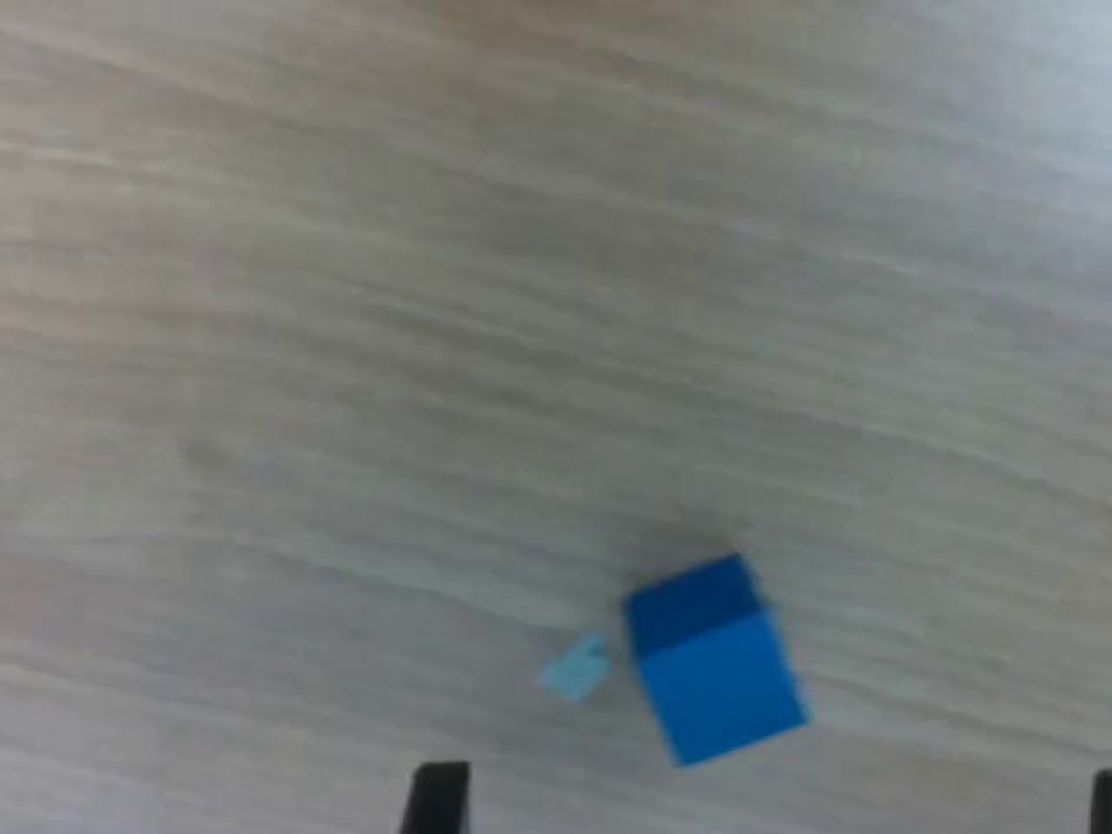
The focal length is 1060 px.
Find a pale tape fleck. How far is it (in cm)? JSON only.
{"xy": [574, 668], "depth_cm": 22.0}
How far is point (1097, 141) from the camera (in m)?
0.190
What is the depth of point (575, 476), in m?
0.208
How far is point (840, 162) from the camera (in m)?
0.190
